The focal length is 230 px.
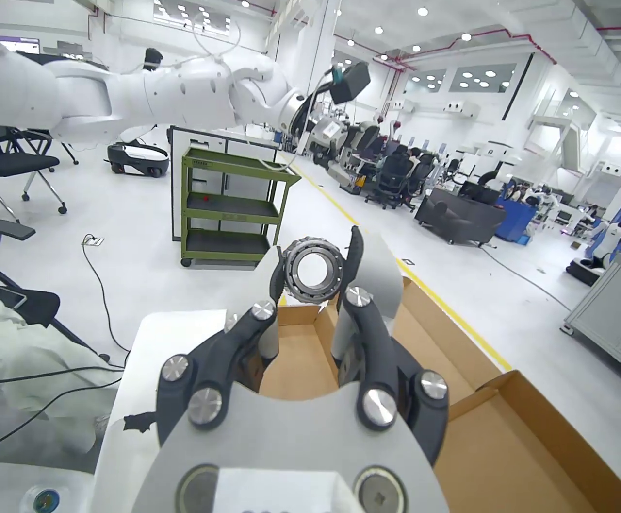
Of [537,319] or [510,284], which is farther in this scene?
[510,284]

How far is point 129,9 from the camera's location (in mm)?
4572

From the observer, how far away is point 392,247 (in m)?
2.476

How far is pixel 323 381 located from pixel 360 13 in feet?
20.870

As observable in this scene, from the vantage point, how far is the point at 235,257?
63.49 inches

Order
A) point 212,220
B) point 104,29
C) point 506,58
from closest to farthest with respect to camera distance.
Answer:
1. point 212,220
2. point 506,58
3. point 104,29

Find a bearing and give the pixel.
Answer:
(314, 273)

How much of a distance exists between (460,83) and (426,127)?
1.118 m

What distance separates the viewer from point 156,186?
2.570 meters

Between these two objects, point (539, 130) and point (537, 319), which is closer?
point (537, 319)

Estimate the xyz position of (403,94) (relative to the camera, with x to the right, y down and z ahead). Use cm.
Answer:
(258.2, -395.1, 581.8)

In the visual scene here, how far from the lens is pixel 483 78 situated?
4.599m

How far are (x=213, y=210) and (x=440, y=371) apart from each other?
1.378 metres

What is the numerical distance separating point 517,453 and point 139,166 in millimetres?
3465

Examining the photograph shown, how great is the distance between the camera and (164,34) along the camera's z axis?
495.4cm

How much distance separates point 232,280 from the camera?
1548mm

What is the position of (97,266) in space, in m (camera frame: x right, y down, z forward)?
(-1.283, 0.124, 1.388)

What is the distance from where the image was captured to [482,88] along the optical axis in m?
4.642
